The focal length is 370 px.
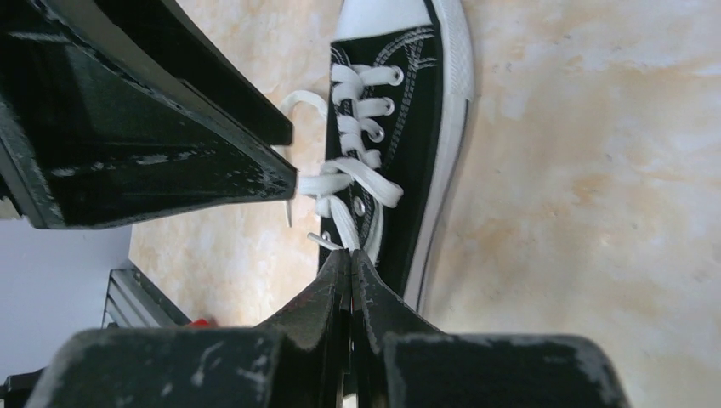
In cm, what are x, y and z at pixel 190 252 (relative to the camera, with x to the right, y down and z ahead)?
(-19.4, 5.2, 41.9)

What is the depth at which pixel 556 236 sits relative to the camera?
16.8 centimetres

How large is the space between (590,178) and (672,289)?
0.172 ft

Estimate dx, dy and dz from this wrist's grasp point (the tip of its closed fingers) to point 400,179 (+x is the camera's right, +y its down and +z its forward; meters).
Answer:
(0.025, -0.035, 0.049)

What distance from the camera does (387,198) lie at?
17.4cm

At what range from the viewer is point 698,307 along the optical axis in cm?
13.4

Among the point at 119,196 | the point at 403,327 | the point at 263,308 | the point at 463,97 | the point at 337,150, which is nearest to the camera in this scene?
the point at 403,327

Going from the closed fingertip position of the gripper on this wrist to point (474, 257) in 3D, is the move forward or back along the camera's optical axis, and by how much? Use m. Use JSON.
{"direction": "forward", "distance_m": 0.045}

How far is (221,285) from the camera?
0.37m

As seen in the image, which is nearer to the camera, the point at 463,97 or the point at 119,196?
the point at 119,196

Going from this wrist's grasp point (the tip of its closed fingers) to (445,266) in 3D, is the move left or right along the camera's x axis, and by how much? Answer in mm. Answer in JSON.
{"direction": "right", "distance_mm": 51}

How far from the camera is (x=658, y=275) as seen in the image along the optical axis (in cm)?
14.2

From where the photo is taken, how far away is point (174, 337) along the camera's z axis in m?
0.03

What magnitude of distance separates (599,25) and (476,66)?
2.28 inches

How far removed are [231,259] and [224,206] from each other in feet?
0.18

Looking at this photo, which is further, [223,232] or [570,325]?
[223,232]

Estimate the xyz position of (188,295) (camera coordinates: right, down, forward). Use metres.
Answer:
(-0.197, 0.101, 0.417)

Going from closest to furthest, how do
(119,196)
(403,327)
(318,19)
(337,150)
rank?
(403,327)
(119,196)
(337,150)
(318,19)

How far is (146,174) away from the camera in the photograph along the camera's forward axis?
0.13 meters

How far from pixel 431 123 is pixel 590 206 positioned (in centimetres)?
8.2

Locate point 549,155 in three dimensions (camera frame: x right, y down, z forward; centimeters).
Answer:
(8.9, -2.4, 17.2)

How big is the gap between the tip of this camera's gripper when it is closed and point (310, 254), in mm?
137

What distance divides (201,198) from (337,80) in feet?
0.35

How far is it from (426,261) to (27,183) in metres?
0.17

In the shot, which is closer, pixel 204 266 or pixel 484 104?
pixel 484 104

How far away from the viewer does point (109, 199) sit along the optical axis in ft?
0.42

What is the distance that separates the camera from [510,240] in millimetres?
182
